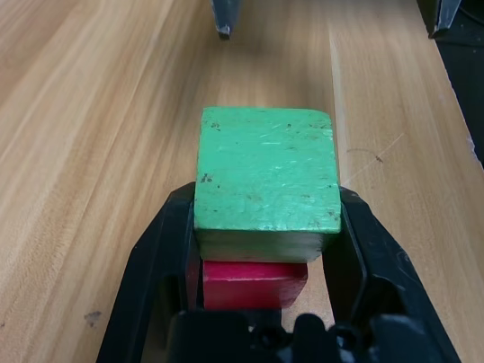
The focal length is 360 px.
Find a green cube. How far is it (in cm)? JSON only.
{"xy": [268, 207], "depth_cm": 9.1}
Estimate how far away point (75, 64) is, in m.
0.252
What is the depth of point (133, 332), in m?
0.066
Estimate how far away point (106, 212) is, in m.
0.181
